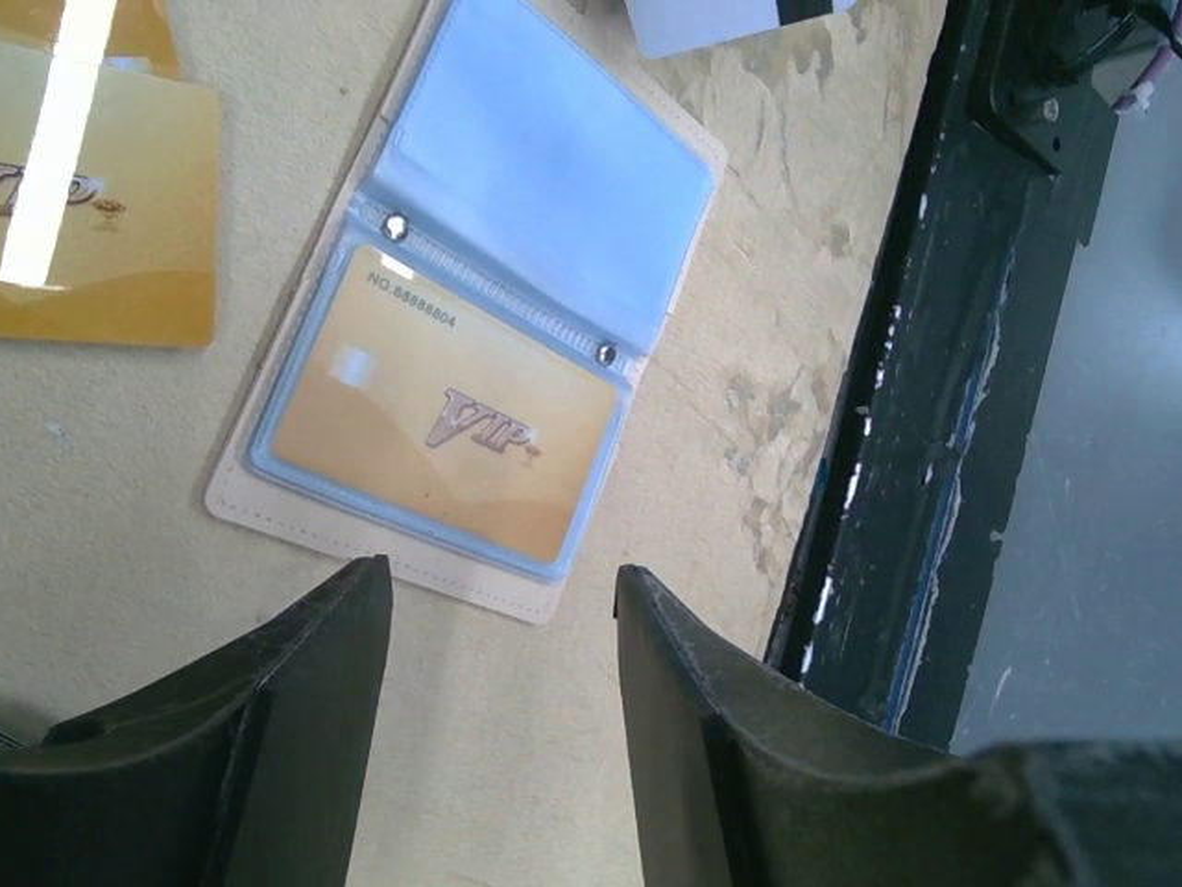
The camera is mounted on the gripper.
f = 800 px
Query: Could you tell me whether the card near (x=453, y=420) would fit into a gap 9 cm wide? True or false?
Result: True.
